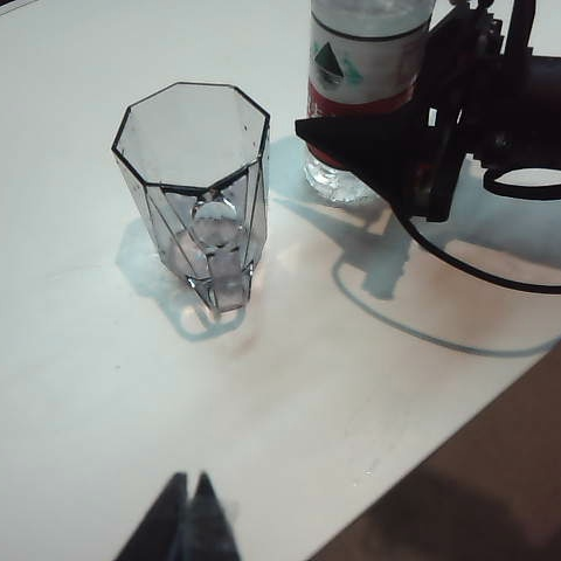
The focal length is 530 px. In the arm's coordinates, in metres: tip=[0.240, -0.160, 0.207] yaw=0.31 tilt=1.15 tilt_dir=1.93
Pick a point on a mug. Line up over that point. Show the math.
Mug: at (198, 194)
Spot straight below the gripper: below the picture
Error right in the picture ≈ -0.020 m
Error up in the picture ≈ 0.153 m
Picture right, in the arm's axes = (cos(yaw), sin(yaw)) = (cos(0.31), sin(0.31)) = (0.952, 0.305)
Picture up, in the arm's axes = (-sin(yaw), cos(yaw)) = (-0.305, 0.952)
Move = error right * picture right + error up * picture up = -0.020 * (0.952, 0.305) + 0.153 * (-0.305, 0.952) = (-0.066, 0.140) m
New position = tip + move = (0.240, -0.160) + (-0.066, 0.140) = (0.174, -0.020) m
Length of the move = sqrt((-0.066)^2 + 0.140^2) = 0.155 m
Lined up to begin with (within 0.02 m)? 0.155 >= 0.02, so no
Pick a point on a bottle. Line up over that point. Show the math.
Bottle: at (365, 83)
Spot straight below the gripper: below the picture
Error right in the picture ≈ 0.065 m
Error up in the picture ≈ 0.228 m
Picture right, in the arm's axes = (cos(yaw), sin(yaw)) = (cos(0.31), sin(0.31)) = (0.952, 0.305)
Picture up, in the arm's axes = (-sin(yaw), cos(yaw)) = (-0.305, 0.952)
Move = error right * picture right + error up * picture up = 0.065 * (0.952, 0.305) + 0.228 * (-0.305, 0.952) = (-0.008, 0.237) m
New position = tip + move = (0.240, -0.160) + (-0.008, 0.237) = (0.232, 0.077) m
Length of the move = sqrt((-0.008)^2 + 0.237^2) = 0.237 m
Lined up to begin with (within 0.02 m)? 0.237 >= 0.02, so no
